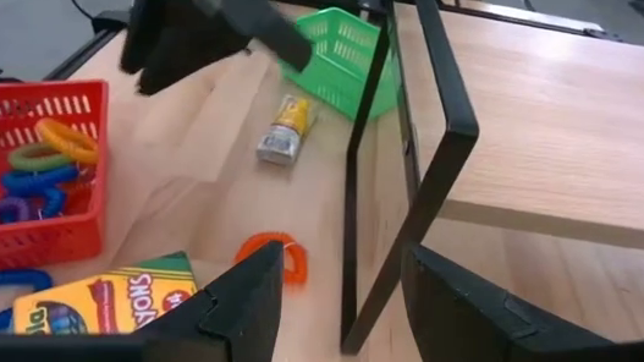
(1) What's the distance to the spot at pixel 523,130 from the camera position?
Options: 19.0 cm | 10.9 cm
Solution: 19.0 cm
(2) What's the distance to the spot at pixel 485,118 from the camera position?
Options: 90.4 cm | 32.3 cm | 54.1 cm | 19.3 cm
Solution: 19.3 cm
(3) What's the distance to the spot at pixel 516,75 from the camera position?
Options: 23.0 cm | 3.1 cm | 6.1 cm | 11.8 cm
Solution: 23.0 cm
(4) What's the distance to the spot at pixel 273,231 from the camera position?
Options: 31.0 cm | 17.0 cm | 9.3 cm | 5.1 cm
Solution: 31.0 cm
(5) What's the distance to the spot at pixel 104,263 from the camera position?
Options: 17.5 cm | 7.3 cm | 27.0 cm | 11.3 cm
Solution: 27.0 cm
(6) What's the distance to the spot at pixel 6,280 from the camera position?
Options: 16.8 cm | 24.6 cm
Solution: 24.6 cm
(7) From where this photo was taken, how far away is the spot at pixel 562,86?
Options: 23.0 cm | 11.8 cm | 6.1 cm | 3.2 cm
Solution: 23.0 cm
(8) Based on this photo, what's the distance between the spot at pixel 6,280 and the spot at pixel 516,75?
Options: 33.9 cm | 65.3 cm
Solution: 33.9 cm
